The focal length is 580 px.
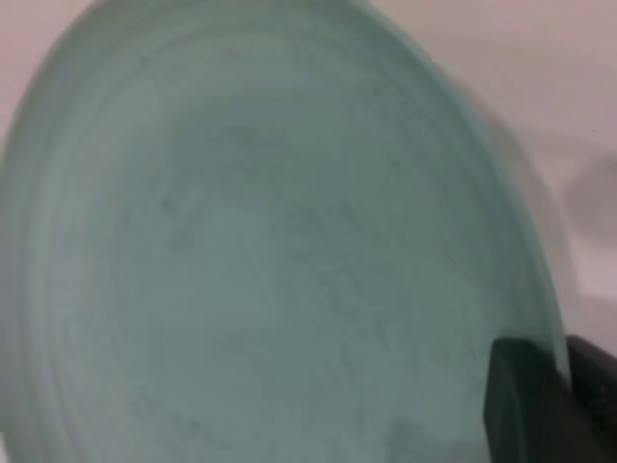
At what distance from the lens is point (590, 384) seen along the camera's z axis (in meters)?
0.10

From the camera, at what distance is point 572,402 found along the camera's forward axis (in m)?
0.10

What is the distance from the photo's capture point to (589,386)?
103mm

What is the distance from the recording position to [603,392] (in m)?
0.10

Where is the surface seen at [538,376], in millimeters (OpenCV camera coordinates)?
(42, 25, 106)

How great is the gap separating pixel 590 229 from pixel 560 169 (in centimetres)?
1.9

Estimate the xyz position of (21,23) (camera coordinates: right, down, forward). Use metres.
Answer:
(-0.116, -0.088, 0.245)

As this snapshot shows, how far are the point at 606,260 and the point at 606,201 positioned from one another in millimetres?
17

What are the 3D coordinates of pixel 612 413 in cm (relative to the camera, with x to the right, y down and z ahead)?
(5.0, 2.9, 9.6)

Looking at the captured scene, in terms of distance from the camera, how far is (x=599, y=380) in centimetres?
10.4

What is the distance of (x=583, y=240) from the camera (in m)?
0.17

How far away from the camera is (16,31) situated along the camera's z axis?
0.793 ft

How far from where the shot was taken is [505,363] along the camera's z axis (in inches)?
4.57

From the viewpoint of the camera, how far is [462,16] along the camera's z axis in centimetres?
17.7
